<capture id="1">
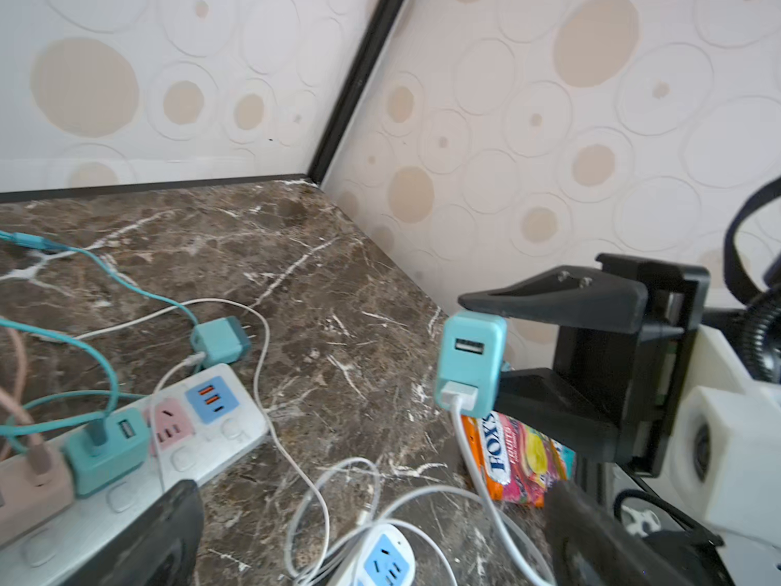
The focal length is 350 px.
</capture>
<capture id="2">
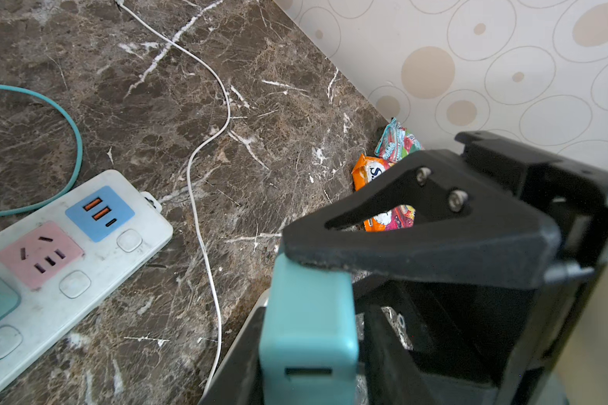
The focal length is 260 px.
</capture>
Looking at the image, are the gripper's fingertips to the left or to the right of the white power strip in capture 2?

Right.

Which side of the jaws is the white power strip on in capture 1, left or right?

Left.

